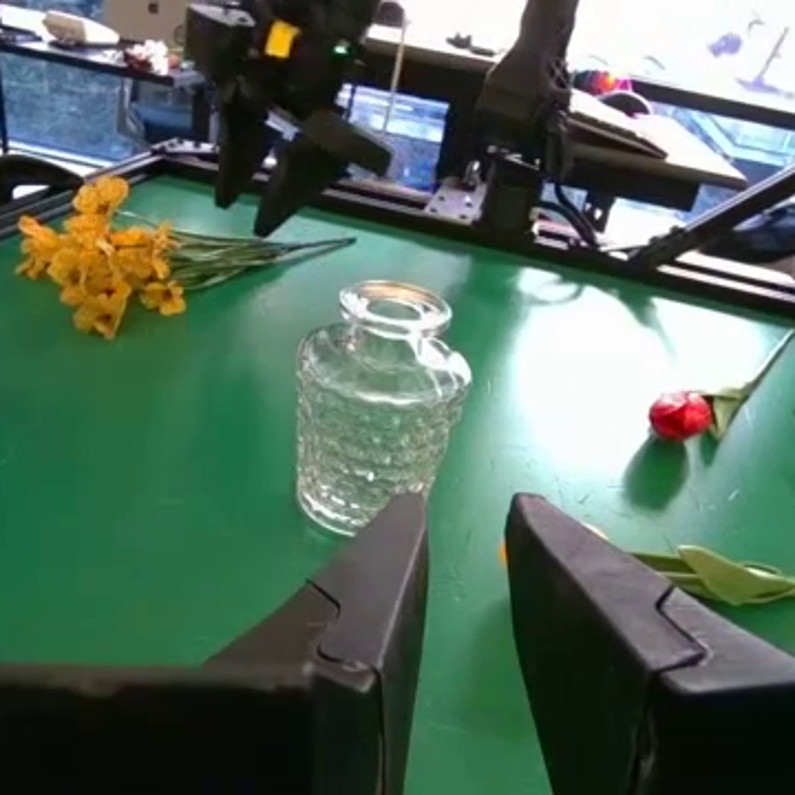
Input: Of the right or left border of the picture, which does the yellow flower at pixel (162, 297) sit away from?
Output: right
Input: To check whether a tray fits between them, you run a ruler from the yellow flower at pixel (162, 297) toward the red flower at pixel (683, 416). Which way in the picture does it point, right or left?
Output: right
